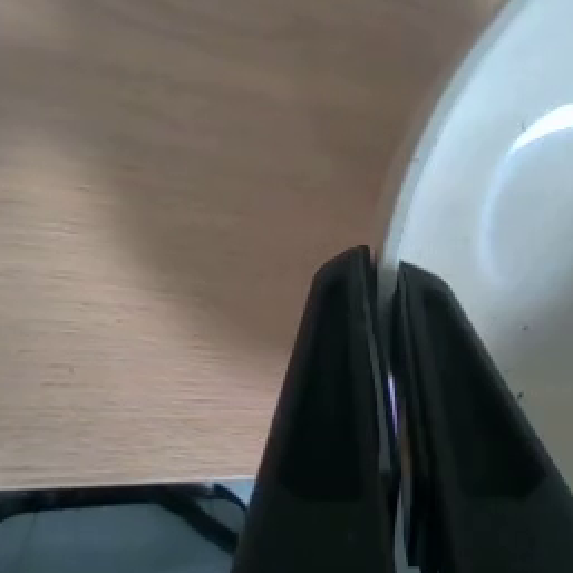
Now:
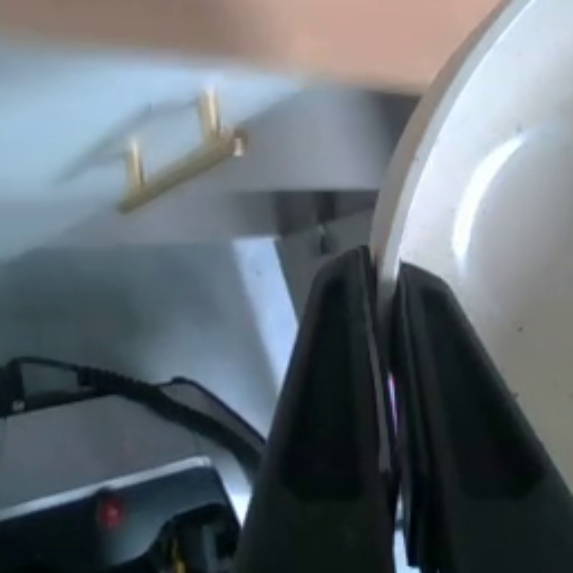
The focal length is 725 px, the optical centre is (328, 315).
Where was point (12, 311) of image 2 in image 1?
hidden
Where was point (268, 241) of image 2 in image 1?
hidden
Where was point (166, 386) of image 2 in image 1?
[205, 500]
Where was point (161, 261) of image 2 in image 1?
hidden
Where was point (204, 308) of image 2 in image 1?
hidden
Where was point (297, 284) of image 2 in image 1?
hidden
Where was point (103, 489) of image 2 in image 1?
out of view
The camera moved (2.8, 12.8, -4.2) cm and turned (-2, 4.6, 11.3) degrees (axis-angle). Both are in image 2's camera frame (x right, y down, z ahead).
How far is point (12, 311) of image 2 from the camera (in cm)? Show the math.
In image 1: hidden, so can't triangulate
Estimated depth ≈ 89.5 cm
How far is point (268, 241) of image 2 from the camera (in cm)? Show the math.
In image 1: hidden, so can't triangulate
Estimated depth ≈ 111.8 cm
